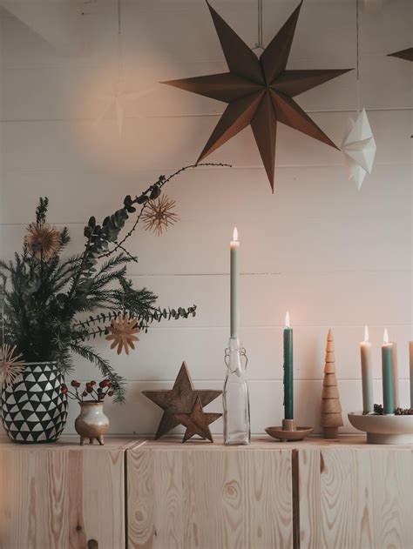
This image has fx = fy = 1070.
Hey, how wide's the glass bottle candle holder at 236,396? approximately 6 centimeters
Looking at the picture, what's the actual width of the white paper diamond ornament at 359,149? approximately 8 centimeters
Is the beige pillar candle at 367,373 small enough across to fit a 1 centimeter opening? no
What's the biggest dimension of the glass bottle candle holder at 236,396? approximately 26 centimeters
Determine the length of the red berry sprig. approximately 13 centimeters
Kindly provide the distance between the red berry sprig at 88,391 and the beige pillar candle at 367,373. approximately 68 centimeters
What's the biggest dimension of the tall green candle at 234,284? approximately 27 centimeters
